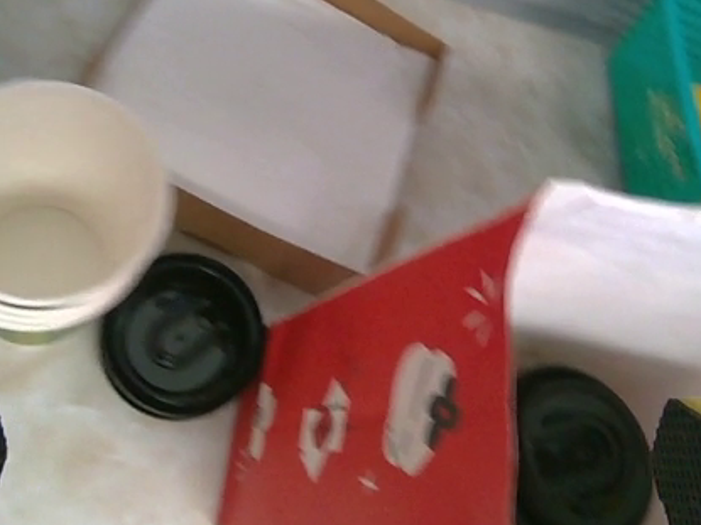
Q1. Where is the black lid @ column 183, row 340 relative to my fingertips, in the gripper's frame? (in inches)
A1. left 3.2 inches / down 6.8 inches / forward 9.0 inches

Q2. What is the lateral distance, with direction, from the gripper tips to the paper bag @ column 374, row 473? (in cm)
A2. right 1.6 centimetres

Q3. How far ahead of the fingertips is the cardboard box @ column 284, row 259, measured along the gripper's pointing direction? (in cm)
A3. 27.5 centimetres

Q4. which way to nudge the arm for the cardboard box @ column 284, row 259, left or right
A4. left

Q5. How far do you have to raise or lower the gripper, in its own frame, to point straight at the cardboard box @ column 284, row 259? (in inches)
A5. down 5.8 inches

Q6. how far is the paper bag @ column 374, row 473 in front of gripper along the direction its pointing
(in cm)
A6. 9.0 centimetres

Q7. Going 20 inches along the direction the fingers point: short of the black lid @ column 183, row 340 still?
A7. no

